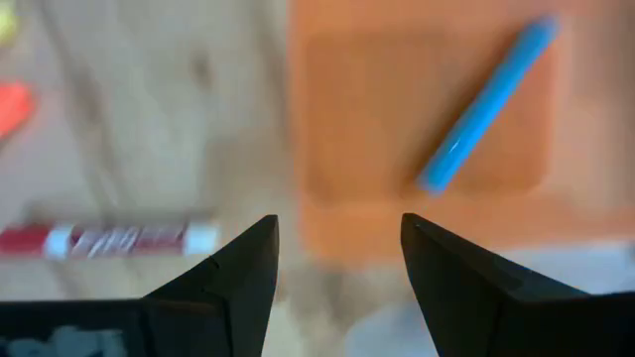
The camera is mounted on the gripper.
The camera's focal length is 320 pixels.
How far into the scene is point (185, 96), counting from the camera? Reply in plain English.
Answer: About 7.4 inches.
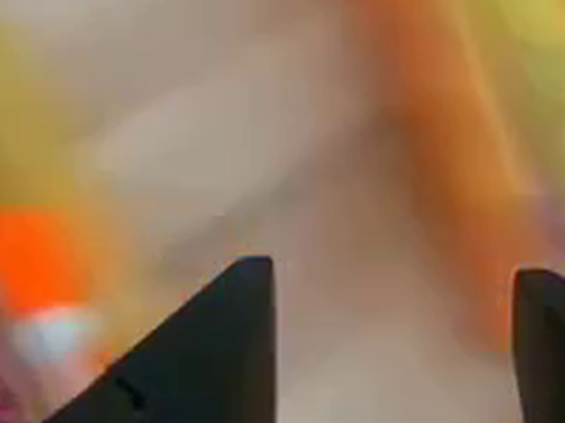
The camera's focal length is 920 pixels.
How far into the scene is point (515, 242), counting from the camera? Reply in plain English.
Answer: About 9.6 inches.
